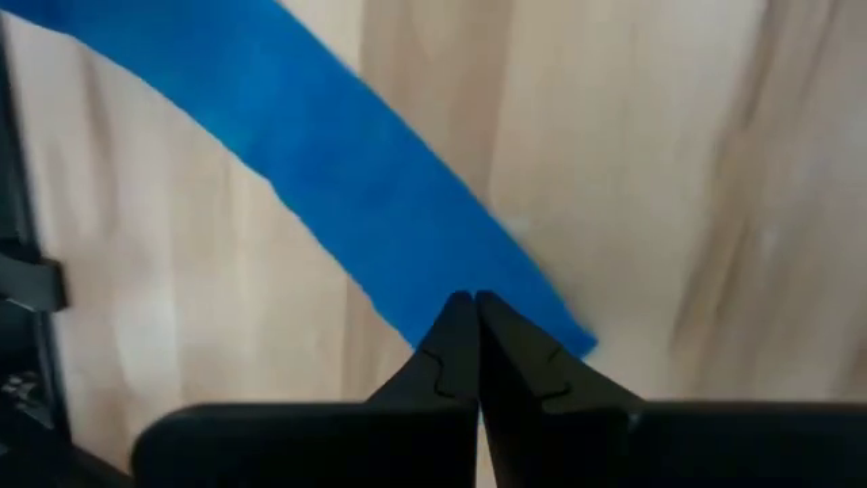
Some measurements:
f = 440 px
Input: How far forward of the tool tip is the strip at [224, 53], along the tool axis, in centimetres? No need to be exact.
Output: That'd be 7 cm.
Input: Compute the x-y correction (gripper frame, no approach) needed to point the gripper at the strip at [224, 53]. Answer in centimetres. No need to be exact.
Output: Shift 8 cm to the left and 6 cm up.
